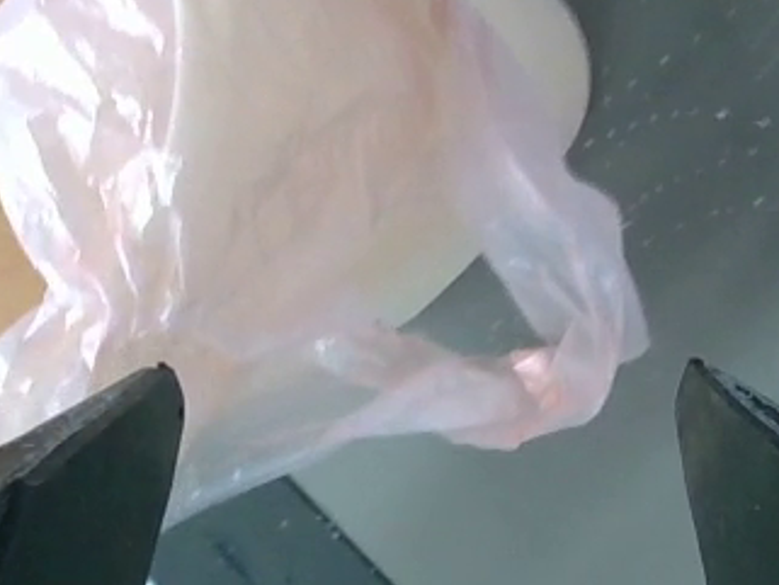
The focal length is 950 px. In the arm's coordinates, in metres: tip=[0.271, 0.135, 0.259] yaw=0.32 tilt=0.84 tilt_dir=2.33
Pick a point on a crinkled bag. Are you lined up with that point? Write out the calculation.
Crinkled bag: at (98, 61)
Going straight down, the gripper lands at: (580, 305)
Error right in the picture ~ -0.051 m
Error up in the picture ~ 0.050 m
Picture right, in the arm's axes = (cos(yaw), sin(yaw)) = (cos(0.32), sin(0.32)) = (0.949, 0.315)
Picture up, in the arm's axes = (-sin(yaw), cos(yaw)) = (-0.315, 0.949)
Move = error right * picture right + error up * picture up = -0.051 * (0.949, 0.315) + 0.050 * (-0.315, 0.949) = (-0.064, 0.031) m
New position = tip + move = (0.271, 0.135) + (-0.064, 0.031) = (0.207, 0.166) m
Distance to move = sqrt((-0.064)**2 + 0.031**2) = 0.071 m
Lined up (within 0.02 m)? 0.071 >= 0.02, so no
